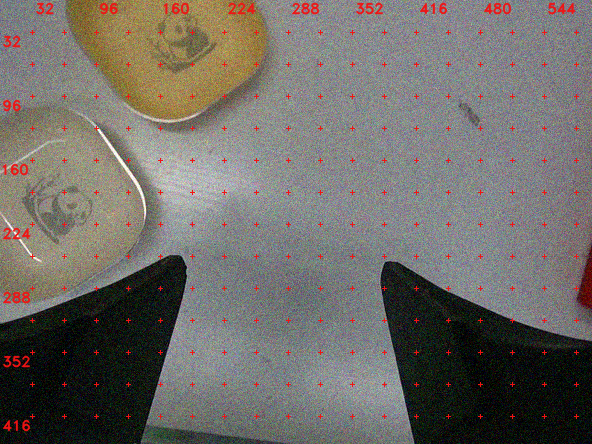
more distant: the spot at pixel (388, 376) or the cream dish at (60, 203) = the spot at pixel (388, 376)
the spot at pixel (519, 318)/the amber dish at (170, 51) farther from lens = the spot at pixel (519, 318)
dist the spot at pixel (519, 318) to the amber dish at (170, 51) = 0.465 m
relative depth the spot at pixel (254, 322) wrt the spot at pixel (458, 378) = 0.280 m
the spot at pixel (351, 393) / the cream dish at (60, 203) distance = 0.337 m
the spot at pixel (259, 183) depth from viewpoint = 0.353 m
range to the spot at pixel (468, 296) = 0.400 m
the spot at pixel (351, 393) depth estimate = 0.380 m
